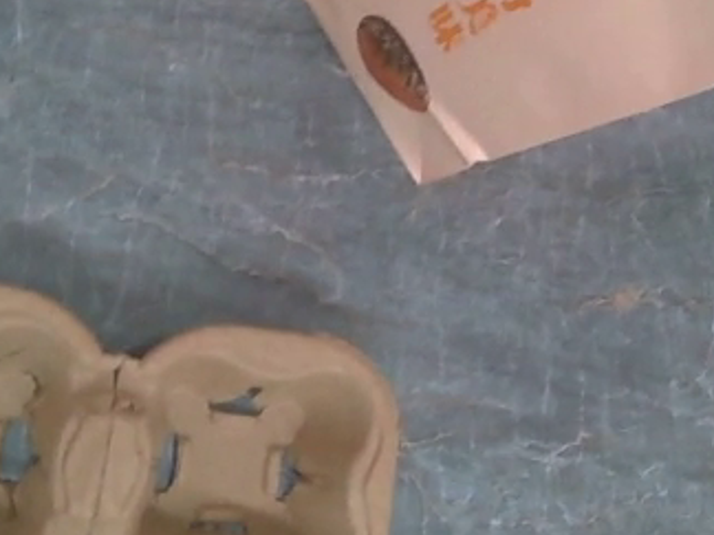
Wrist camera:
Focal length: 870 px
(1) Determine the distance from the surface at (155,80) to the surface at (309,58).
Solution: My estimate is 0.070 meters.
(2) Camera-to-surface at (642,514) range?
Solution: It's roughly 0.425 meters from the lens.
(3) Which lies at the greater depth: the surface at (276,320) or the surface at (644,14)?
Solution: The surface at (276,320) is deeper.
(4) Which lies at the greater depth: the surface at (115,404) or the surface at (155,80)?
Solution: Probably the surface at (155,80).
